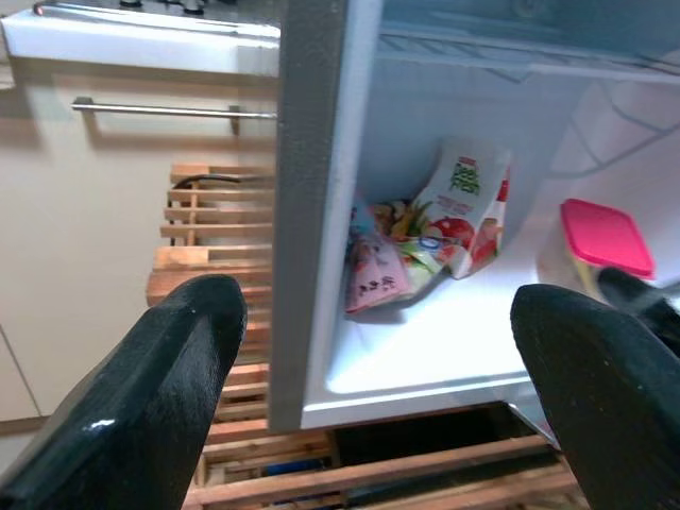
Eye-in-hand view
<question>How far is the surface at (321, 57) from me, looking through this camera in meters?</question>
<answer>~0.153 m.</answer>
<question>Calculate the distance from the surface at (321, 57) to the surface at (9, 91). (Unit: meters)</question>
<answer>~0.549 m.</answer>
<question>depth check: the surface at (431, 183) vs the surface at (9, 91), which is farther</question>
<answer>The surface at (9, 91).</answer>
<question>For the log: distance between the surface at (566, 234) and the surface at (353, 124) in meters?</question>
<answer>~0.265 m.</answer>
